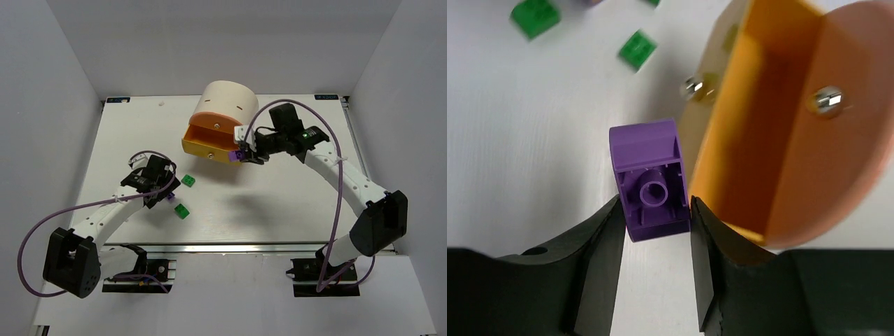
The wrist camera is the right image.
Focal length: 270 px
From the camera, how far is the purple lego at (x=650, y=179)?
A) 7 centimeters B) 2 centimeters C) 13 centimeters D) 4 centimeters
C)
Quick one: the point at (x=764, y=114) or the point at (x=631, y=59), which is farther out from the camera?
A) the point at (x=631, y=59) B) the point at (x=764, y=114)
A)
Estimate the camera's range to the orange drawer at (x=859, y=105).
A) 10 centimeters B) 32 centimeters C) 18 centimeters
C)
